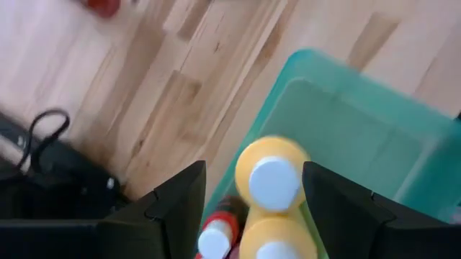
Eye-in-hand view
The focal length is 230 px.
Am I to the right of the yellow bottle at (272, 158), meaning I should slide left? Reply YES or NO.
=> NO.
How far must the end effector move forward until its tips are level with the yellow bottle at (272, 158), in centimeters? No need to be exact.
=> In the pointing direction, the distance still to close between the jaws and the yellow bottle at (272, 158) is 4 cm.
